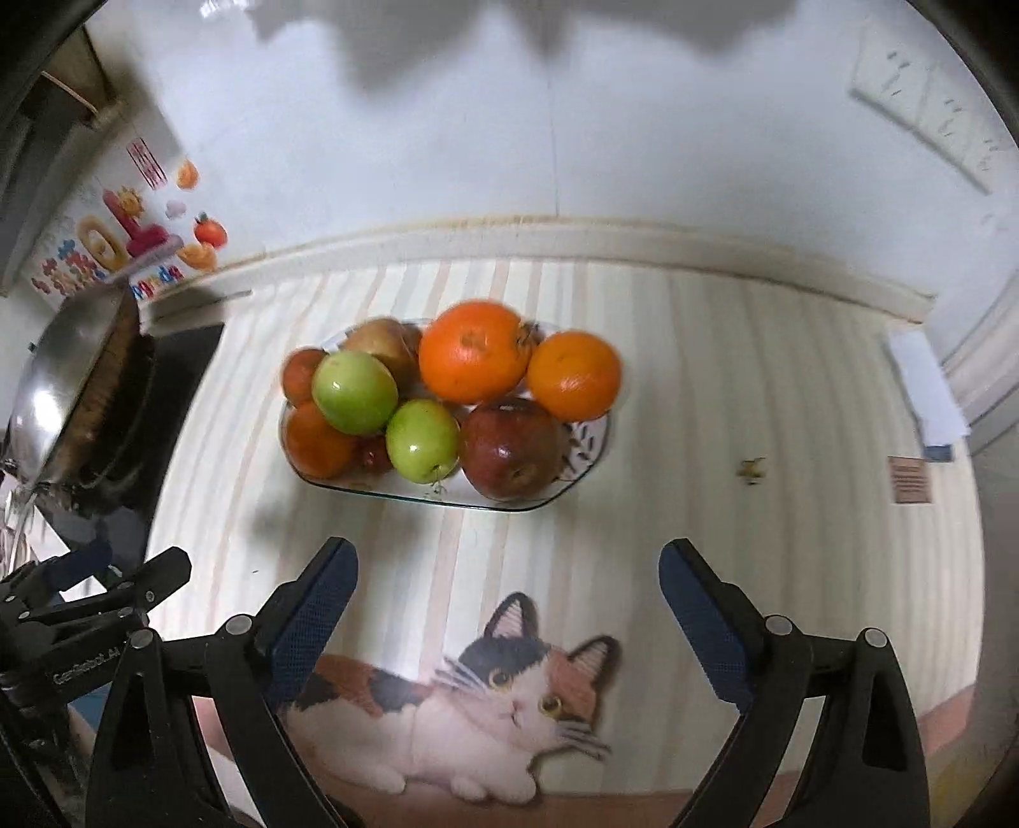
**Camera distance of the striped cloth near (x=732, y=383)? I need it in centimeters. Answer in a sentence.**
The striped cloth near (x=732, y=383) lies at roughly 30.7 cm from the camera.

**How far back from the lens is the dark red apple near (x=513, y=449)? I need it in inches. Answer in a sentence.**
The dark red apple near (x=513, y=449) lies at roughly 9.3 in from the camera.

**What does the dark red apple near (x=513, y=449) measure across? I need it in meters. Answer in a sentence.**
From the image, the width of the dark red apple near (x=513, y=449) is estimated at 0.071 m.

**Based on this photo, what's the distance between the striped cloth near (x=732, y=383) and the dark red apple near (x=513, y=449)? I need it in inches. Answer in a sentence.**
Going straight from the striped cloth near (x=732, y=383) to the dark red apple near (x=513, y=449) covers 8.5 in.

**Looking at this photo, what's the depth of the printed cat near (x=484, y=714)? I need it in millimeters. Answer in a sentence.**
The distance from the camera to the printed cat near (x=484, y=714) is 222 mm.

